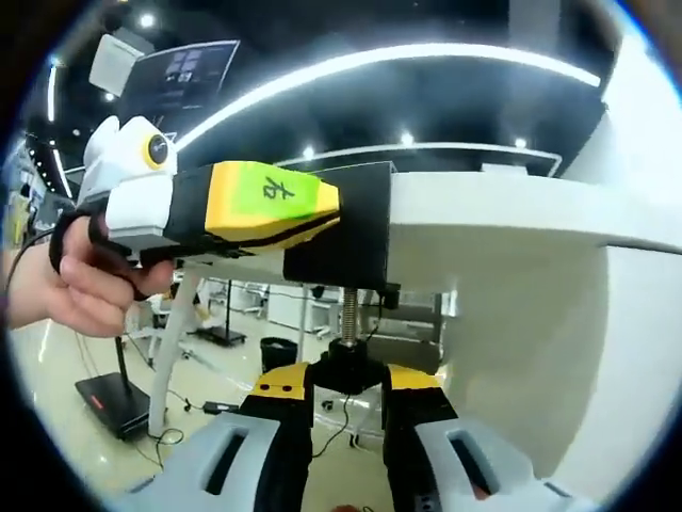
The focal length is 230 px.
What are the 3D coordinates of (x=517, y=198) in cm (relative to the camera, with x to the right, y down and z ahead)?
(6.7, -2.3, 7.0)

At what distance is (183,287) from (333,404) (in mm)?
959

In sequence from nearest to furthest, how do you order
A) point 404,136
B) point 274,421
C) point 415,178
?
1. point 274,421
2. point 415,178
3. point 404,136

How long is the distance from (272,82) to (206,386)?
2.60 meters

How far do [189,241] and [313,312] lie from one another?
9.195 ft

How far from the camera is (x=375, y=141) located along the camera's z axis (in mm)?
3072

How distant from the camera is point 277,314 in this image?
271.9 cm

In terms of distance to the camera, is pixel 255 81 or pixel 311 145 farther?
pixel 311 145

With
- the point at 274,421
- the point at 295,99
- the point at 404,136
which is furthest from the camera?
the point at 404,136

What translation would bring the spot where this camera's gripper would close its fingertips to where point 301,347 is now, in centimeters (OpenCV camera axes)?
(-29.6, 46.1, 106.6)

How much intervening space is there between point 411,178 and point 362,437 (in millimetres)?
1038

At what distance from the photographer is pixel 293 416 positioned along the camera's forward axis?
0.203 ft

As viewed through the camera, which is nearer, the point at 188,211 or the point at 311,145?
the point at 188,211

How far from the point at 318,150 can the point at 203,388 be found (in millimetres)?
3518

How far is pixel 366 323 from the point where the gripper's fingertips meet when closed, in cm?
95.4

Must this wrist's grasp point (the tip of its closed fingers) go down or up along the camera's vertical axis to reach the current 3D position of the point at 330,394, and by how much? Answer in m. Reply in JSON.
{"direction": "down", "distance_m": 0.760}

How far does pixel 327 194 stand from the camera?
0.263 ft

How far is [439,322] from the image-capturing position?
110.4cm

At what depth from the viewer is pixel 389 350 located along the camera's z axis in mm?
950

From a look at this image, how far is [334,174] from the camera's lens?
0.10 meters

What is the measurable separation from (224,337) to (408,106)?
128.13 inches

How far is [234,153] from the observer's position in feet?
10.93

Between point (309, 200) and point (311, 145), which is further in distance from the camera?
point (311, 145)

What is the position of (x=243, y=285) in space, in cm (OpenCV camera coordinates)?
(-157.3, 41.7, 301.9)

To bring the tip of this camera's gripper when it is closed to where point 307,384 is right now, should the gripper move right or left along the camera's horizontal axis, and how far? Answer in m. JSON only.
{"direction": "left", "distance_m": 0.030}

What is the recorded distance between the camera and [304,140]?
3130mm

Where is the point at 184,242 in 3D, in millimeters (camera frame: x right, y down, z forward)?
(-61, -5, 66)
